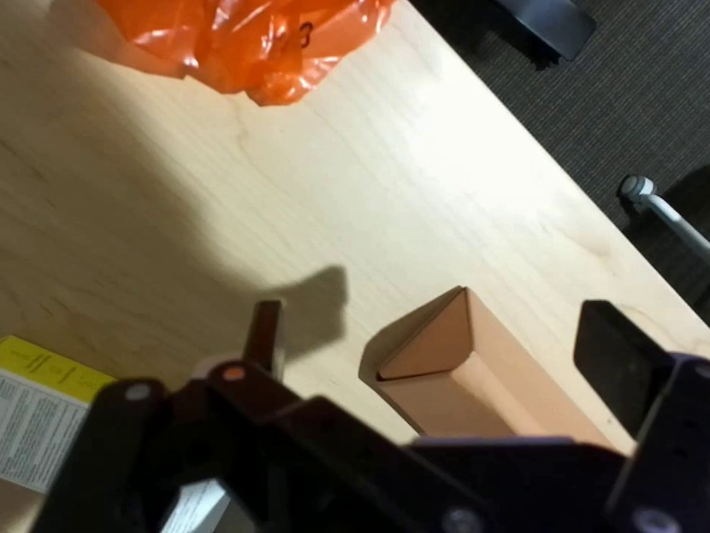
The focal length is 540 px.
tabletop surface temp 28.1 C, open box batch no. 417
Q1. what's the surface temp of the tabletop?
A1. 28.1 C

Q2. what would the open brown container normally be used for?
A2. Holding or storing small items.

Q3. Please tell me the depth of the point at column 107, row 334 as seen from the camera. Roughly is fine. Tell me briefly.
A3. It's roughly 0.27m from the lens.

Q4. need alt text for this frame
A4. Wrist camera view of a gripper above a wooden tabletop with a few items on it.

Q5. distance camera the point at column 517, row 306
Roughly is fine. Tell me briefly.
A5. Somewhere near 0.30m.

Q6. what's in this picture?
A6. A robot gripper is over a light wood table with an open brown cardboard box, a crumpled orange plastic item and a white and yellow printed package on it.

